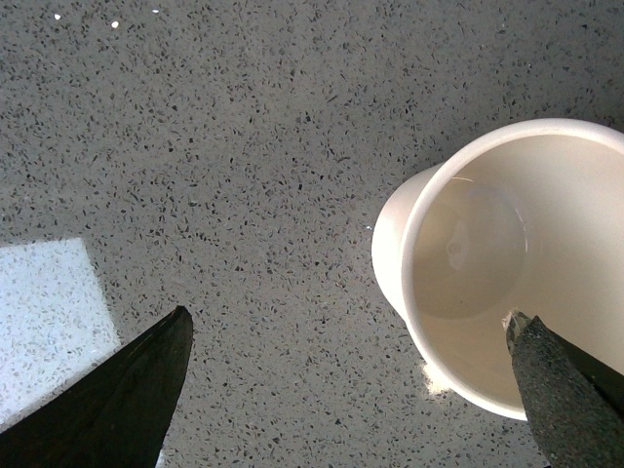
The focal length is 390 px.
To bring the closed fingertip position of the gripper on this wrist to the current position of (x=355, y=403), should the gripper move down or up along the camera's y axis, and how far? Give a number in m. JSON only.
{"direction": "down", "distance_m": 0.067}

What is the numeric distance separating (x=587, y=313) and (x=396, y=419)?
10.8 centimetres

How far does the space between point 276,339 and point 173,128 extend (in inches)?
4.83

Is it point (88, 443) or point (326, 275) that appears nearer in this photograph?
point (88, 443)

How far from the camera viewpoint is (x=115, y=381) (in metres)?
0.072

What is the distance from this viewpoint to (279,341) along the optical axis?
20.7 centimetres

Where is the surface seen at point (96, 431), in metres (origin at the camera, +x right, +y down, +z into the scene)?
(-0.035, 0.031, 0.063)

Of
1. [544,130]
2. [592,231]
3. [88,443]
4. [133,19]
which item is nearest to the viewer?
[88,443]

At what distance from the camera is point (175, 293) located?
205 millimetres

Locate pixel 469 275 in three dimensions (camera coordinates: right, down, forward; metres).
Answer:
(0.083, 0.019, 0.204)

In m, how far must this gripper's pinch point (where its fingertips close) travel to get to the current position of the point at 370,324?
0.110

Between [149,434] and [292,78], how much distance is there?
17.2 centimetres

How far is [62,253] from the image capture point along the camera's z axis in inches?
8.00

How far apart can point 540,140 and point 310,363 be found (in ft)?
0.489

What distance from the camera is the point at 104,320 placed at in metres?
0.206

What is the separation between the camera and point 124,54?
0.198 m

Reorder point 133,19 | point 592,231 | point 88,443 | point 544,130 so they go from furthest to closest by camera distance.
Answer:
point 133,19 → point 592,231 → point 544,130 → point 88,443

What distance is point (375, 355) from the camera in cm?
20.8

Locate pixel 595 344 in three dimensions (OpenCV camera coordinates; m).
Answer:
(0.112, 0.041, 0.153)

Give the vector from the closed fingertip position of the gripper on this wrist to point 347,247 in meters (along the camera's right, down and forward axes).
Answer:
(0.010, -0.018, 0.103)

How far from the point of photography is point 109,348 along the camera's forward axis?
0.207m

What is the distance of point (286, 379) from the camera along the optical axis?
208 mm

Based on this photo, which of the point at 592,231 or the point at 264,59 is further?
the point at 264,59

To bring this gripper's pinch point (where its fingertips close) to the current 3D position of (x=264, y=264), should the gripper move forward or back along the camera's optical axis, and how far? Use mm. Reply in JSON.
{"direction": "forward", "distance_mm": 103}

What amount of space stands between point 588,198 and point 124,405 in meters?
0.170

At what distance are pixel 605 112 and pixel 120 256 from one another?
0.870 ft
